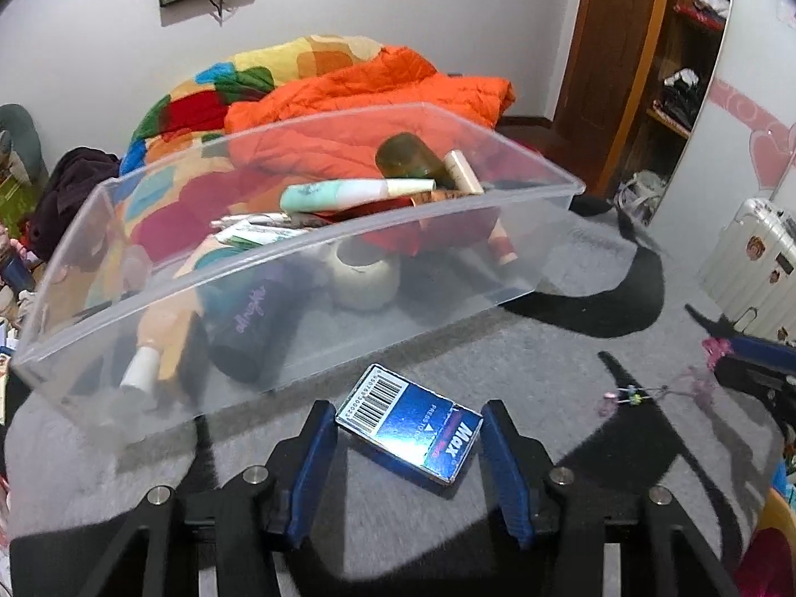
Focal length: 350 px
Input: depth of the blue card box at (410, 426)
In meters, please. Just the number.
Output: 0.114
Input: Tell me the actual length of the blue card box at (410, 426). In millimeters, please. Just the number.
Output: 47
